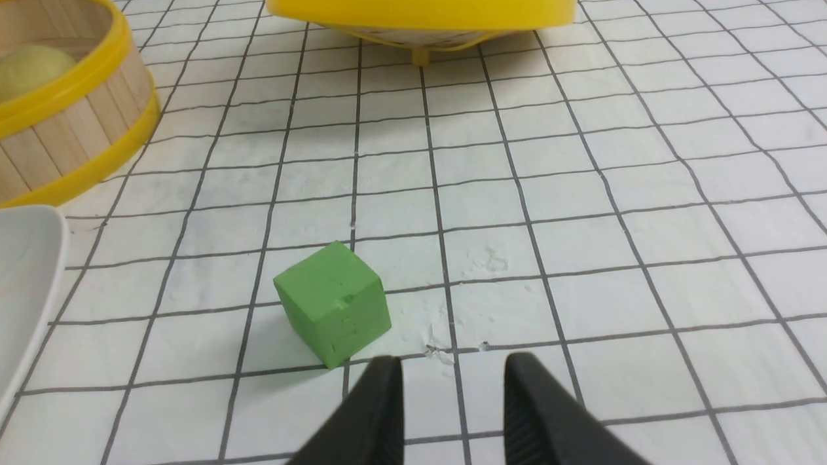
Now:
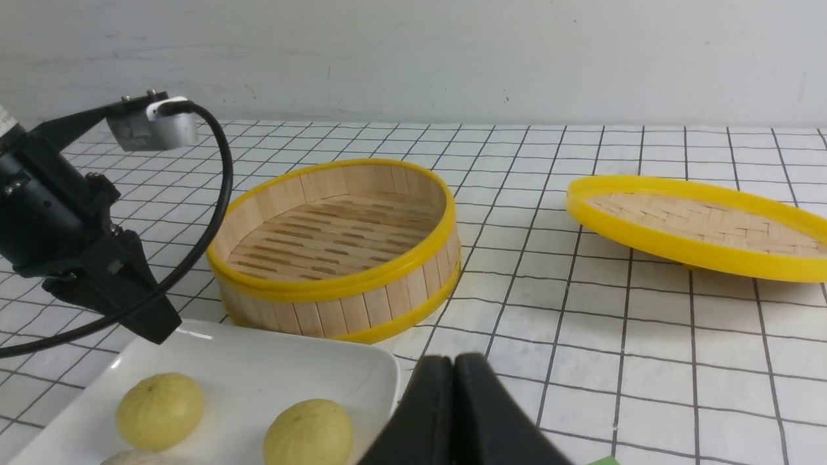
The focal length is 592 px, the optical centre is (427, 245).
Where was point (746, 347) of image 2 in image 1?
[480, 124]
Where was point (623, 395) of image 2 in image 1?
[359, 195]
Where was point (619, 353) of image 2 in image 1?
[352, 157]
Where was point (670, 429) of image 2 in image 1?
[411, 214]
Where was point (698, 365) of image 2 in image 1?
[435, 150]
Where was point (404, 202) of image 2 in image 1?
[68, 41]
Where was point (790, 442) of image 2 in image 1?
[526, 195]
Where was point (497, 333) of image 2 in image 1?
[209, 166]
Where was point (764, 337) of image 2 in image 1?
[496, 112]
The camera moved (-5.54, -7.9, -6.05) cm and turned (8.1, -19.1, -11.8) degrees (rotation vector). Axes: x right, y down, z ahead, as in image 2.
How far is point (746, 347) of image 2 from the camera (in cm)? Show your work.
Match in image 1: (480, 124)
Lens distortion: small
Corrected for the turn = (480, 124) rotated by (-8.1, 19.1, 11.8) degrees = (707, 238)
Parallax in y = 238 - 347 = -109 px
Pixels from centre = 238 - 245 = -7 px
Depth = (focal length × move down - pixels from centre × move ahead) / parallax = (592 × (-7.9) - (-7) × (-6.05)) / (-109) = (-4676.8 - 42.35) / (-109) = -4719.15 / (-109) = 43.3 cm
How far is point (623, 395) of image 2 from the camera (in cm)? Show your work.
Match in image 1: (359, 195)
Lens distortion: small
Corrected for the turn = (359, 195) rotated by (-8.1, 19.1, 11.8) degrees = (561, 287)
Parallax in y = 287 - 395 = -108 px
Pixels from centre = 287 - 245 = 42 px
Depth = (focal length × move down - pixels from centre × move ahead) / parallax = (592 × (-7.9) - 42 × (-6.05)) / (-108) = (-4676.8 - (-254.1)) / (-108) = -4422.7 / (-108) = 41.0 cm
